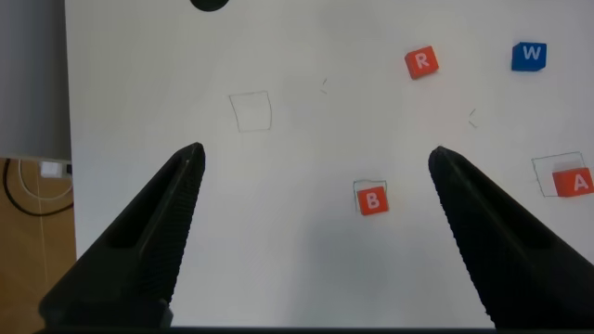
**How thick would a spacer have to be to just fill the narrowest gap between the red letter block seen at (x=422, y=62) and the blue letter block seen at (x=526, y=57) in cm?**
9.1 cm

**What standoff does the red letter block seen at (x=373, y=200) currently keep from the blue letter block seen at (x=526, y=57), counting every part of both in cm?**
21.4 cm

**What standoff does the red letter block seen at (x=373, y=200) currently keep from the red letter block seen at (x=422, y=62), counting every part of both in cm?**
13.5 cm

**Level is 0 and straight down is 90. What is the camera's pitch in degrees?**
86°

